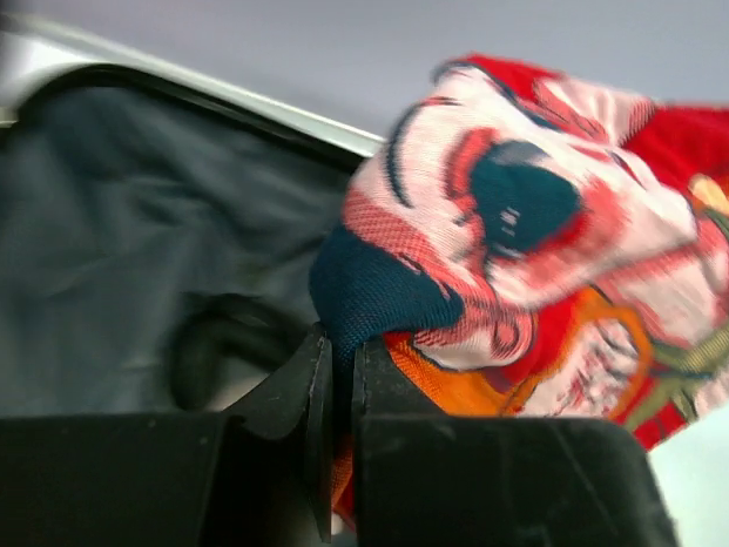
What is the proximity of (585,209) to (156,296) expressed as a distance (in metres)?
0.373

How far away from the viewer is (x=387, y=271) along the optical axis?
0.417ft

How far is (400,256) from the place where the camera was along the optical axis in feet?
0.427

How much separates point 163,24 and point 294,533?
0.584 metres

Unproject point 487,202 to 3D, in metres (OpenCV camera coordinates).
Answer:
(0.040, -0.023, 0.148)

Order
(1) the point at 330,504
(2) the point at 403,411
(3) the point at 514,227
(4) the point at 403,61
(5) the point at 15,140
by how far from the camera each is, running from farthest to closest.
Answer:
(4) the point at 403,61, (5) the point at 15,140, (3) the point at 514,227, (1) the point at 330,504, (2) the point at 403,411

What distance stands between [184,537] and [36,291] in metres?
0.422

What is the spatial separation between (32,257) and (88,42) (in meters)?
0.286

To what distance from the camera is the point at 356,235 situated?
136 mm

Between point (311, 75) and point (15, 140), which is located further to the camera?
point (311, 75)

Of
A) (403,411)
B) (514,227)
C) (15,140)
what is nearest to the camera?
(403,411)

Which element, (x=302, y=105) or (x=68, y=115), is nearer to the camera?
(x=68, y=115)

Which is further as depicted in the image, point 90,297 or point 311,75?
point 311,75

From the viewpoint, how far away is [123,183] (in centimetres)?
43.4

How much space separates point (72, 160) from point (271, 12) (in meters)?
0.251

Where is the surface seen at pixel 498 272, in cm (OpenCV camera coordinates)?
(4.3, 0.0, 14.6)

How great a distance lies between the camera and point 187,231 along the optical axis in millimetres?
443

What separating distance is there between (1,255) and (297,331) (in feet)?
0.780

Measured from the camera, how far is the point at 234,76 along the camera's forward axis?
569mm

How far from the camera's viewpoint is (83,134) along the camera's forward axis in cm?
40.6

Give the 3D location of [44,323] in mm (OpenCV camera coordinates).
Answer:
(-260, 40, 370)

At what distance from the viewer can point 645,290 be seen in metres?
0.172

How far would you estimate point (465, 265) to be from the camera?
14.0 centimetres
